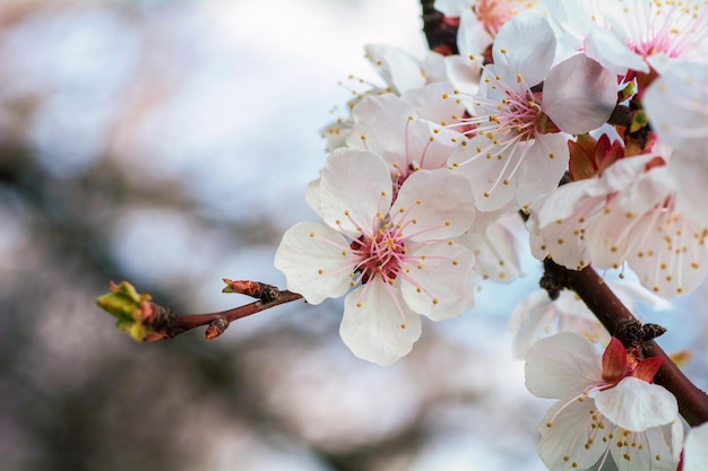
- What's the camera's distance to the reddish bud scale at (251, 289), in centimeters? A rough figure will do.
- From the lens, the reddish bud scale at (251, 289) is about 14 centimeters away.
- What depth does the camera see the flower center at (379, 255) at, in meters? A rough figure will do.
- The distance from the camera to the flower center at (379, 255) is 0.16 meters.
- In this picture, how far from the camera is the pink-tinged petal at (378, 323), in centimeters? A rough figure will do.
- The pink-tinged petal at (378, 323) has a depth from the camera of 16 centimeters.
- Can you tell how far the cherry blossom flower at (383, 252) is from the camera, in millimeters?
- The estimated depth of the cherry blossom flower at (383, 252) from the camera is 159 millimeters.
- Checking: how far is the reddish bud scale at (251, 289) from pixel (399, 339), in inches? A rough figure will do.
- The straight-line distance between the reddish bud scale at (251, 289) and pixel (399, 339) is 1 inch.
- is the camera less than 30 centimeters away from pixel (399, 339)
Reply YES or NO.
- YES.
